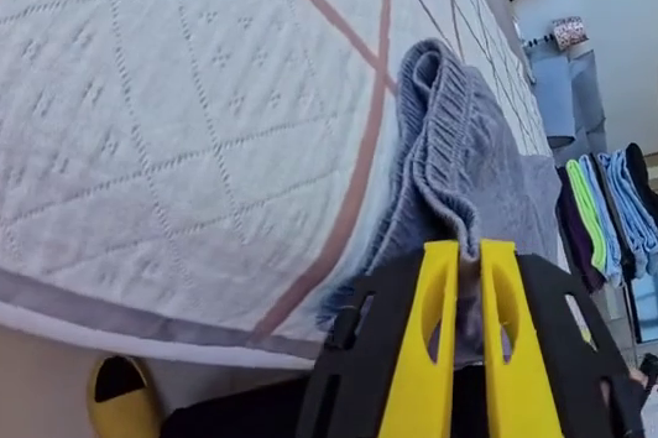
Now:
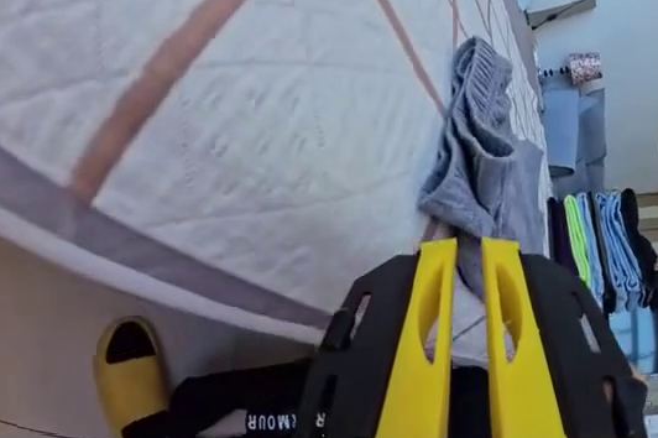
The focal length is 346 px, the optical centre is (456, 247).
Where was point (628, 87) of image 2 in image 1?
[617, 46]
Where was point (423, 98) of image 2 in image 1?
[325, 28]
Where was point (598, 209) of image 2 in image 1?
[603, 170]
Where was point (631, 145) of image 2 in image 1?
[629, 103]
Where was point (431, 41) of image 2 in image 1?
out of view
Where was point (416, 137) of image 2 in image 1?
[312, 73]
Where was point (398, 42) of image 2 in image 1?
out of view
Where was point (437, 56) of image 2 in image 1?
out of view
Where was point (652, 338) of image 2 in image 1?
out of view
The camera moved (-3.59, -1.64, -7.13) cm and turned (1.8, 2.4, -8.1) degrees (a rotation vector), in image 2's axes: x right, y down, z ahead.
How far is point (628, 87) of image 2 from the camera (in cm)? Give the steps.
Match in image 1: (617, 46)
Lens distortion: too large to triangulate
Depth ≈ 264.4 cm
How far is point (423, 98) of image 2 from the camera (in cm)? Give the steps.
Match in image 1: (325, 28)
Lens distortion: too large to triangulate
Depth ≈ 22.5 cm
